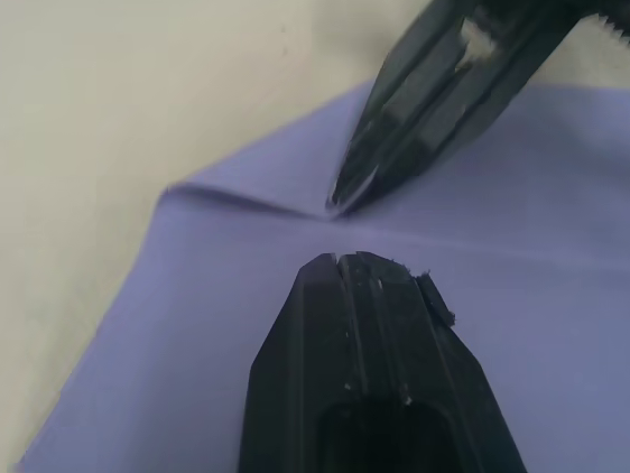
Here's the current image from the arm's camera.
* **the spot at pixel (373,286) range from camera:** 0.069 m
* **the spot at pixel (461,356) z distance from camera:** 0.064 m
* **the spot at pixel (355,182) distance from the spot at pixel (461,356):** 0.056 m
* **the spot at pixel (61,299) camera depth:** 0.102 m
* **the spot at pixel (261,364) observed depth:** 0.064 m
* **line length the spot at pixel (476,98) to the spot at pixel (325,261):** 0.052 m
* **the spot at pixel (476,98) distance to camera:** 0.098 m
